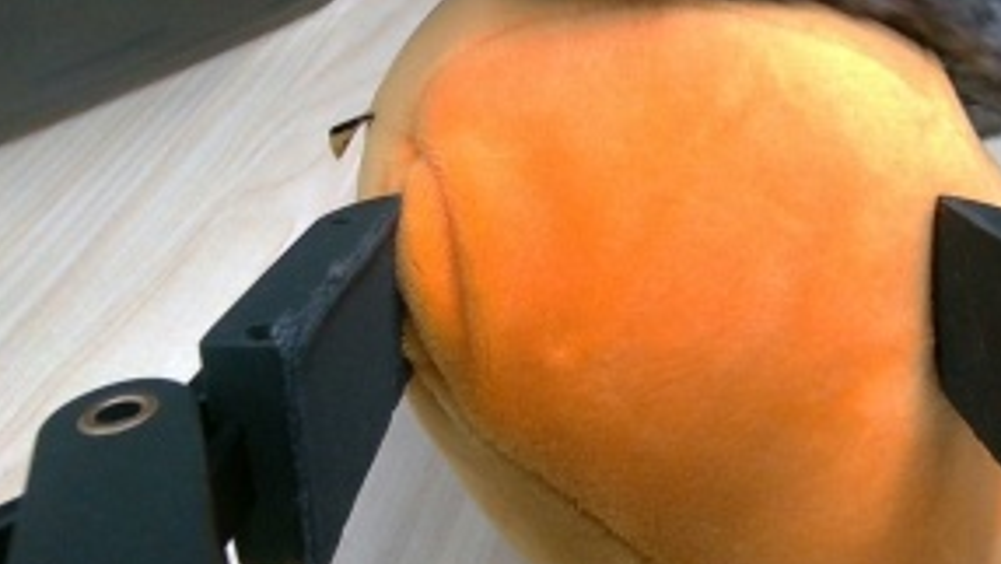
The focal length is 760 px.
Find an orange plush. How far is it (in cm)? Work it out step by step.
Position in the image: (670, 162)
Edge pixels: (404, 285), (929, 285)
Span in the image = 929 - 404 = 525 px
True span ≈ 6.1 cm
Depth = focal length × true span / span in the image = 760 × 6.1 / 525 = 8.8 cm
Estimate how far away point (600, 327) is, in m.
0.081
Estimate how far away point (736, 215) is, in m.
0.084
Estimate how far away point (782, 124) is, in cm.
8.4
